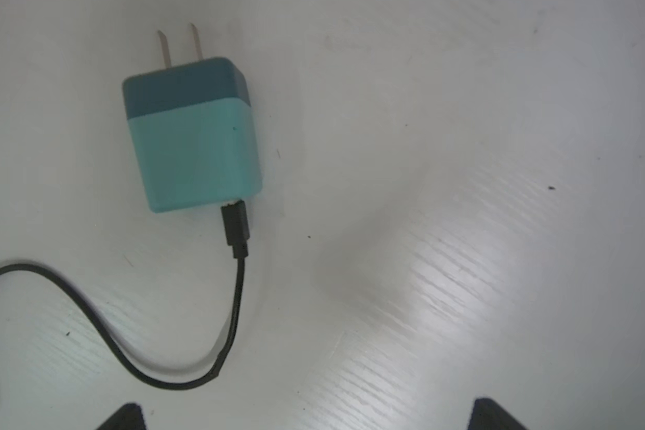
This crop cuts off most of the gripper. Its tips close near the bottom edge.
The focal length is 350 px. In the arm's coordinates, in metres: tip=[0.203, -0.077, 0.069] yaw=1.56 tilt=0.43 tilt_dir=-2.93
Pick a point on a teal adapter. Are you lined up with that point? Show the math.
Teal adapter: pixel (194, 138)
Going straight down, the gripper lands at: (320, 337)
Error right in the picture ≈ -0.044 m
Error up in the picture ≈ 0.079 m
Picture right, in the arm's axes = (cos(yaw), sin(yaw)) = (cos(1.56), sin(1.56)) = (0.011, 1.000)
Picture up, in the arm's axes = (-sin(yaw), cos(yaw)) = (-1.000, 0.011)
Move = error right × picture right + error up × picture up = -0.044 × (0.011, 1.000) + 0.079 × (-1.000, 0.011) = (-0.079, -0.043) m
Target = tip + move = (0.203, -0.077) + (-0.079, -0.043) = (0.124, -0.120) m
Distance to move = √((-0.079)² + (-0.043)²) = 0.090 m
Lined up (within 0.02 m)? 0.090 ≥ 0.02, so no
